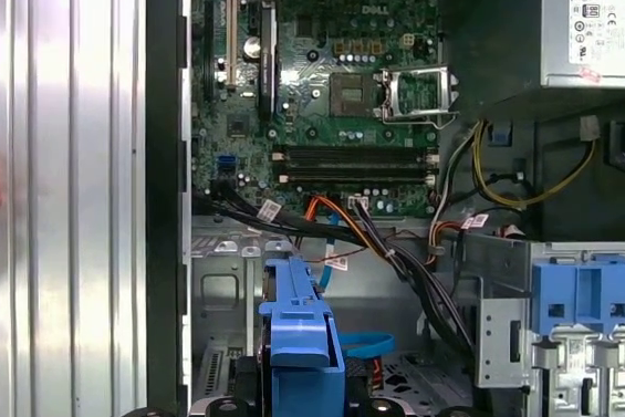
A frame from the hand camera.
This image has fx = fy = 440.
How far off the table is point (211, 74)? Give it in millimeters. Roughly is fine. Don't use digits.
twenty-one millimetres
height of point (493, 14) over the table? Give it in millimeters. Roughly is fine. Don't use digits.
ninety-five millimetres
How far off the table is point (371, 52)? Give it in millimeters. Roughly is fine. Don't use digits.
eighteen millimetres
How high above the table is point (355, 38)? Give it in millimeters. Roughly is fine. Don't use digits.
sixteen millimetres
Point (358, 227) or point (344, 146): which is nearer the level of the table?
point (344, 146)
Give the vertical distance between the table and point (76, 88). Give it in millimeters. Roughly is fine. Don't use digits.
zero millimetres
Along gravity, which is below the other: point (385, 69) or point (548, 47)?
point (385, 69)
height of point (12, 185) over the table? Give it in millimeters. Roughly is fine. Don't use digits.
zero millimetres
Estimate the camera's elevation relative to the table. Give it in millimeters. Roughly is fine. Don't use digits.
four hundred forty-one millimetres
